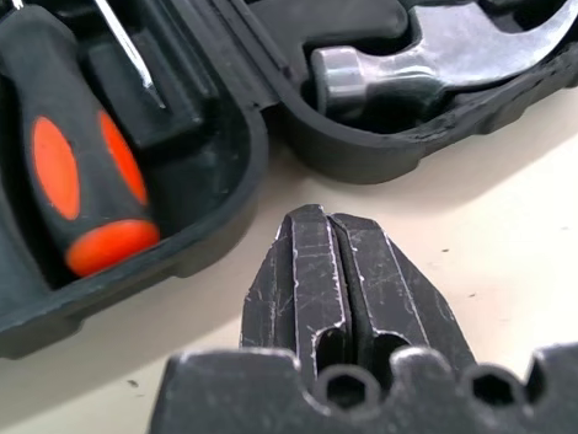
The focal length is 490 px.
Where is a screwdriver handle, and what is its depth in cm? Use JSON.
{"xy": [76, 182], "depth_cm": 11.8}
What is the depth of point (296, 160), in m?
0.152
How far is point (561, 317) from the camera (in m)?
0.131
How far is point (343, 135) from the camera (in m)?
0.131
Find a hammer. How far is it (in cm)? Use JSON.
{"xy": [445, 47], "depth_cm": 15.3}
